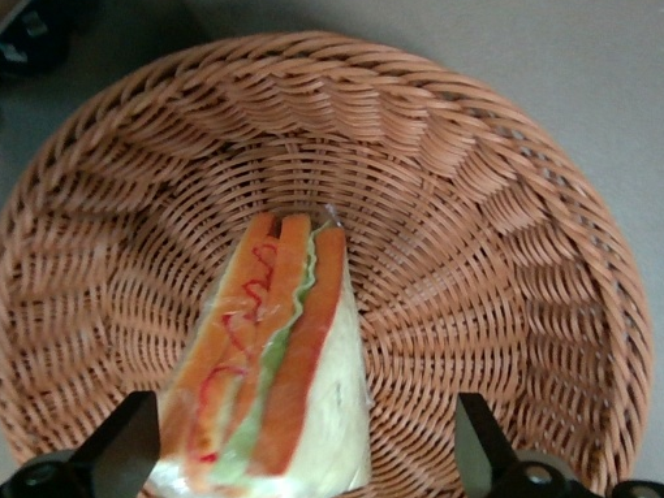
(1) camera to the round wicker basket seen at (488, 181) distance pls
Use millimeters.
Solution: 208 millimeters
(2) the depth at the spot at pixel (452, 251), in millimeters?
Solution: 236 millimeters
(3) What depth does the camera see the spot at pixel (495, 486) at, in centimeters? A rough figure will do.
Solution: 10 centimeters
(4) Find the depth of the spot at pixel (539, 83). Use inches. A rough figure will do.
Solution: 9 inches
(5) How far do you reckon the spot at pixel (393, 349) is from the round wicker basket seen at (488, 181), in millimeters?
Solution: 95 millimeters
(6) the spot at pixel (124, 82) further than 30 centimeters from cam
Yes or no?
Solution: No
